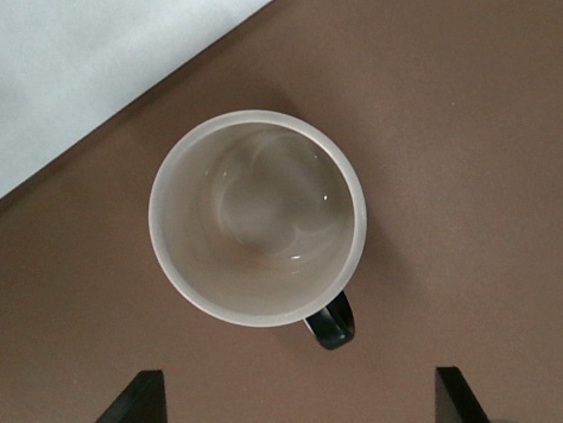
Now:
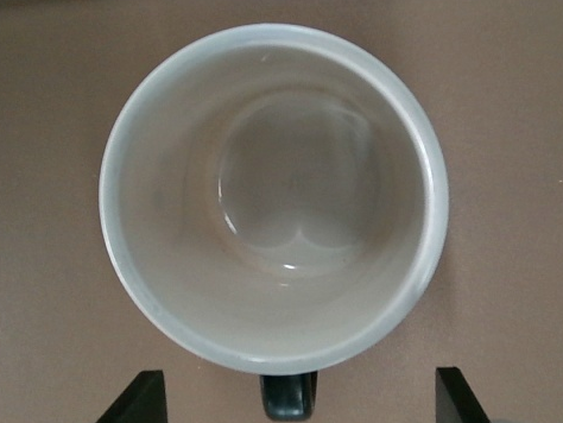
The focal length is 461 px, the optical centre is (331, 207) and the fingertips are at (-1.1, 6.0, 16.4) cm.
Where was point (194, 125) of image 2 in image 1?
[192, 196]
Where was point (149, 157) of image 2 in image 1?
[176, 230]
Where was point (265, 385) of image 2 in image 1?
[311, 327]
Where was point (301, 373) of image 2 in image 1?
[325, 306]
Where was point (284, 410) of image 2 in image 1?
[334, 339]
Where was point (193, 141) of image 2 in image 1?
[197, 206]
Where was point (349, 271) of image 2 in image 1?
[340, 238]
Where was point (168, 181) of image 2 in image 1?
[195, 239]
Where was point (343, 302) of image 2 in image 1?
[336, 257]
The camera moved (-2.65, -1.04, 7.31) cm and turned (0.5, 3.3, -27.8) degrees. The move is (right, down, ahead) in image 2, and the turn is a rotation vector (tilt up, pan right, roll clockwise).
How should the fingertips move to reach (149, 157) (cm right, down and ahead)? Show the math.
Match in image 1: (176, 230)
Lens distortion: small
Corrected for the turn = (176, 230) rotated by (-0.5, -3.3, 27.8) degrees = (153, 151)
Disparity in y = 151 − 157 = -6 px, too small to triangulate
Depth ≈ 14.7 cm
Right of the camera = (x − centre x) × depth ÷ focal length = (149 − 331) × 14.7 ÷ 461 = -5.8 cm
Down from the camera = (y − centre y) × depth ÷ focal length = (157 − 207) × 14.7 ÷ 461 = -1.6 cm
From the fingertips = (right, down, depth) − fingertips = (-5.8, -1.6, 14.7) − (-1.1, 6.0, 16.4) = (-4.7, -7.6, -1.7) cm
Between the fingers? no
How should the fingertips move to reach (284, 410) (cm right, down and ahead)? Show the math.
Match in image 1: (334, 339)
Lens distortion: small
Corrected for the turn = (334, 339) rotated by (-0.5, -3.3, 27.8) degrees = (245, 324)
Disparity in y = 324 − 410 = -86 px
Pixels from centre = 324 − 207 = 117 px
Depth = (focal length × move down − pixels from centre × move ahead) ÷ disparity = (461 × (-1.04) − 117 × 7.31) ÷ (-86) = (-479.44 − 855.27) ÷ (-86) = -1334.71 ÷ (-86) = 15.5 cm
Right of the camera = (x − centre x) × depth ÷ focal length = (284 − 331) × 15.5 ÷ 461 = -1.6 cm
Down from the camera = (y − centre y) × depth ÷ focal length = (410 − 207) × 15.5 ÷ 461 = 6.8 cm
From the fingertips = (right, down, depth) − fingertips = (-1.6, 6.8, 15.5) − (-1.1, 6.0, 16.4) = (-0.5, 0.8, -0.9) cm
Between the fingers? yes
